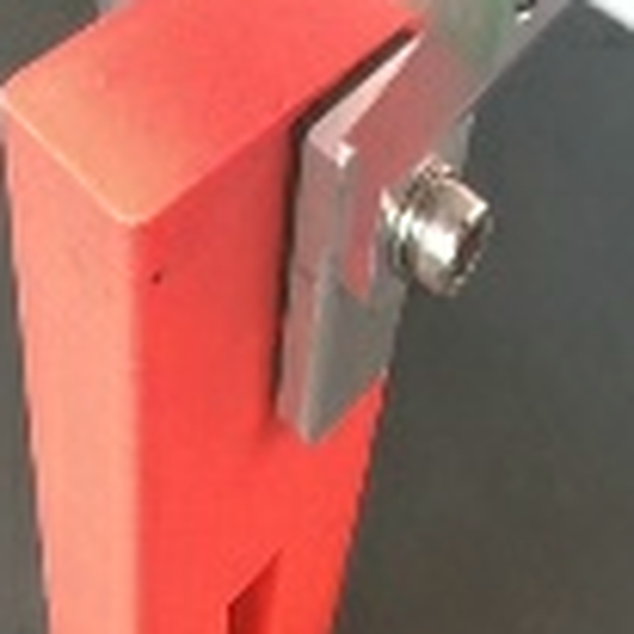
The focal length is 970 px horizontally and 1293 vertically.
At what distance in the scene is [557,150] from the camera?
0.273 meters

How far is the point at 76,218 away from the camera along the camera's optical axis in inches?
4.59

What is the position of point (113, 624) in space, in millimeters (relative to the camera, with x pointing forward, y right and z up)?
(157, -34, -39)

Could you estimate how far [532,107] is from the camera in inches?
11.02

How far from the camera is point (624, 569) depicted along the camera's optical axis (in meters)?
0.233

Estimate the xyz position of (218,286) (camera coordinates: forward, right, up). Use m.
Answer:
(0.127, -0.013, 0.003)

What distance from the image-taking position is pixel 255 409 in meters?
0.151

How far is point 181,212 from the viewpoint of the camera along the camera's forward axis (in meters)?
0.114

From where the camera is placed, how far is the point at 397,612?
261 mm

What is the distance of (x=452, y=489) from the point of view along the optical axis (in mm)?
262

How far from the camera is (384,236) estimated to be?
0.425 ft

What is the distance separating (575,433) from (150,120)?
158 millimetres

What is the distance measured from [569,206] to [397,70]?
0.151 meters

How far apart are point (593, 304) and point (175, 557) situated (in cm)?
14.2

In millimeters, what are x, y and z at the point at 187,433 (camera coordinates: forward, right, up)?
(137, -19, -13)

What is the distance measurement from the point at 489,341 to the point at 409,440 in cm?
2.9
